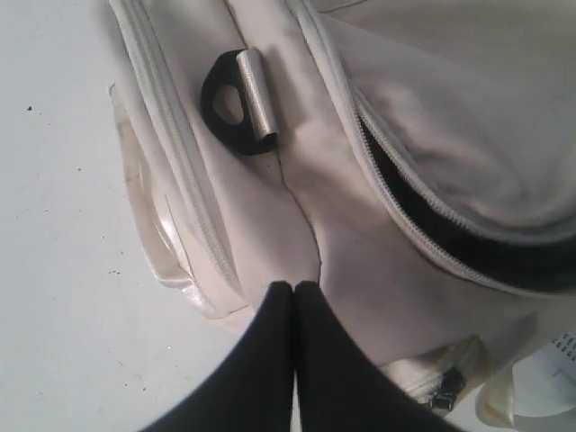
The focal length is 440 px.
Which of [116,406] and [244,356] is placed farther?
[116,406]

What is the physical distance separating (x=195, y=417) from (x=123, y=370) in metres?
0.303

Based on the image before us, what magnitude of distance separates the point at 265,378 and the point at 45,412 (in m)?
0.331

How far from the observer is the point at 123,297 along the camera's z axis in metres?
0.340

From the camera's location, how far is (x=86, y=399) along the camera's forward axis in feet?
1.069

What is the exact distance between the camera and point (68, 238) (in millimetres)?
354

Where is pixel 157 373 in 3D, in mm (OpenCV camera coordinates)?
(-94, 130, 326)

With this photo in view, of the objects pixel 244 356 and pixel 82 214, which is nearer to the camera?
pixel 244 356

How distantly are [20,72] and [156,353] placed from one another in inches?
10.55

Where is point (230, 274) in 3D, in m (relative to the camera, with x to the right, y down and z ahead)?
(-0.020, 0.029, 0.160)

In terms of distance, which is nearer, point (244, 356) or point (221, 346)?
point (244, 356)

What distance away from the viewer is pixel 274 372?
0.076 meters

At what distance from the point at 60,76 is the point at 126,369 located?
0.817 feet

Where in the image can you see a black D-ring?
(237, 104)

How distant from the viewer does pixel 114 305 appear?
339 mm

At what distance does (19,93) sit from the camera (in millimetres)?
385

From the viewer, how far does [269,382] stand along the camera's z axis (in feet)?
0.239

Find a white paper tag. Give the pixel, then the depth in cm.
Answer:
(563, 351), 31.2 cm

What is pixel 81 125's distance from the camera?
1.229 ft
